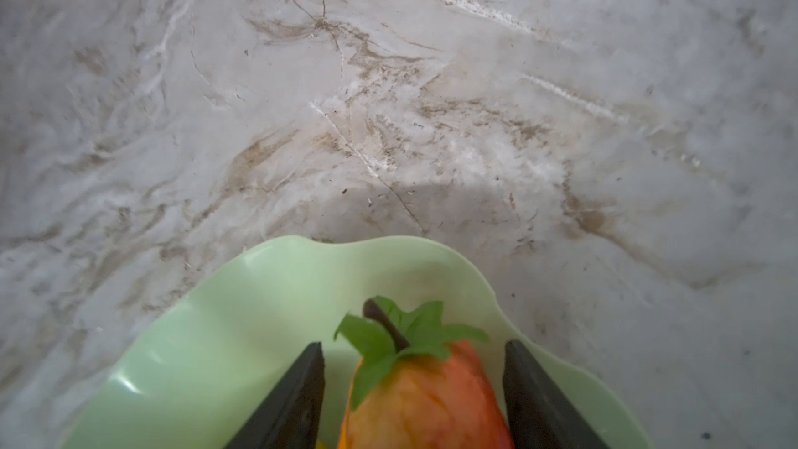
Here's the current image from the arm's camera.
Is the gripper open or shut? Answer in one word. Open
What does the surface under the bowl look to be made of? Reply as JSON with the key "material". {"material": "marble or marble-look stone"}
I need to center on the fruit bowl at 221,290. Shift left or right? Left.
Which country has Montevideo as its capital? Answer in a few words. Uruguay
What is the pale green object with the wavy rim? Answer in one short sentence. It is a bowl.
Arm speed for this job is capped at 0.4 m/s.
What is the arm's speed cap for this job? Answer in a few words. 0.4 m/s
Range to the fruit bowl at 221,290? Approx. 0.132 metres.
